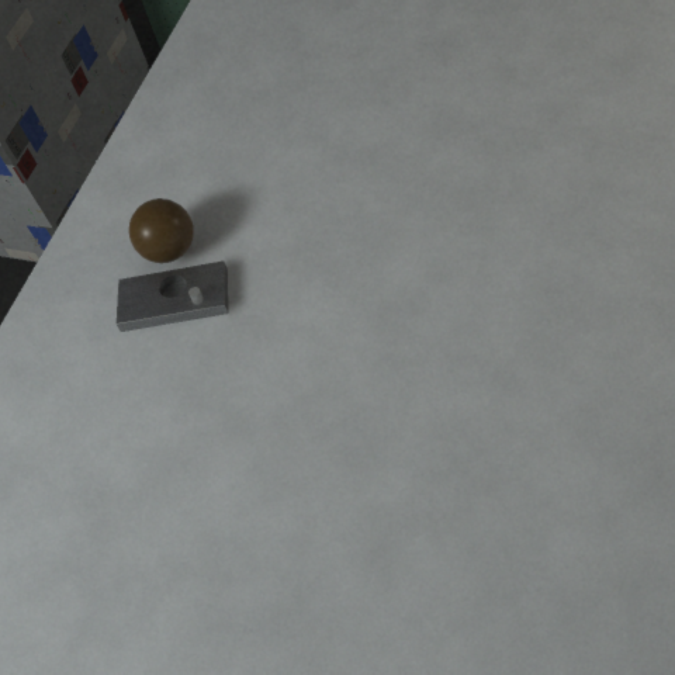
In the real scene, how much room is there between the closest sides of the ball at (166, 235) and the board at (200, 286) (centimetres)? 0.9
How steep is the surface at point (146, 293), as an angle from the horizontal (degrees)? 0
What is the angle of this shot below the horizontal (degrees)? 55
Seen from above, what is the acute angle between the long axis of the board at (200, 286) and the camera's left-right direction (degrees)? 5
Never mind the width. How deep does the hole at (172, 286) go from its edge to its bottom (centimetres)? 1.3
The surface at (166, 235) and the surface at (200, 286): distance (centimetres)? 6.1
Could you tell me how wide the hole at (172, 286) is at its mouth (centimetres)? 2.9
